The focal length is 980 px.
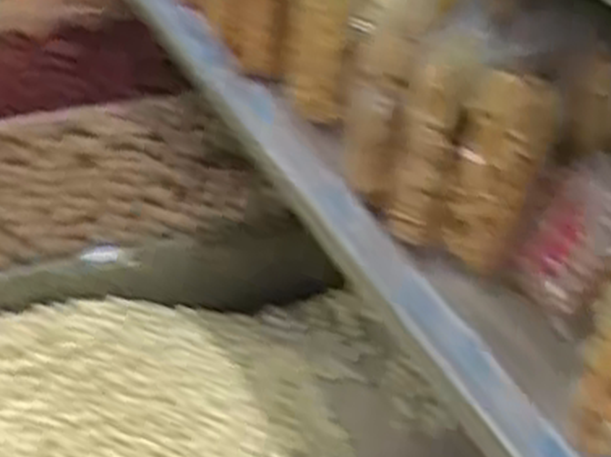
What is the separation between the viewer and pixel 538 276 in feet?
2.722

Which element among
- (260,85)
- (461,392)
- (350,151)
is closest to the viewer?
(461,392)

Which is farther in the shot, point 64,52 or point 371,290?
point 64,52

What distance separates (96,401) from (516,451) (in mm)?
513

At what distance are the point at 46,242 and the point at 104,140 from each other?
0.212m

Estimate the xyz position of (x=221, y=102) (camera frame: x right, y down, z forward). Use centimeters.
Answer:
(-9.5, -14.1, 111.0)

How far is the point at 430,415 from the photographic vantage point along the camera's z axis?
1132mm

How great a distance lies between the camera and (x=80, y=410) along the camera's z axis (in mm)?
1033

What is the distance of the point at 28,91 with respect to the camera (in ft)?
4.717

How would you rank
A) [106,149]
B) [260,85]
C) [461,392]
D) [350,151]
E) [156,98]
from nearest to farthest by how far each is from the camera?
[461,392] → [350,151] → [260,85] → [106,149] → [156,98]

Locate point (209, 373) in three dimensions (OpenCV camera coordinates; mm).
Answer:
(-106, 161, 1084)

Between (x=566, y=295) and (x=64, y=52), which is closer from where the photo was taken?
(x=566, y=295)

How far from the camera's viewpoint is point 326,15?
1.014 metres

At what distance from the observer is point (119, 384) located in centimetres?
106.2

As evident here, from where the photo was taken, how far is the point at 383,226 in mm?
874

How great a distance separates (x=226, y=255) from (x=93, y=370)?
254 millimetres

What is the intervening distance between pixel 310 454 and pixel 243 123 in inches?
14.21

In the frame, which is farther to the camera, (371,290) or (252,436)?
(252,436)

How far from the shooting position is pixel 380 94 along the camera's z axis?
881 millimetres

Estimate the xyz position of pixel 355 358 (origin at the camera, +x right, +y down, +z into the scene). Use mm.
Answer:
(63, 164, 1218)

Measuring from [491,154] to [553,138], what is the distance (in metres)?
0.081

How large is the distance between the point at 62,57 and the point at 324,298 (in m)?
0.719

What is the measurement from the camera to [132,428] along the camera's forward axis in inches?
40.48
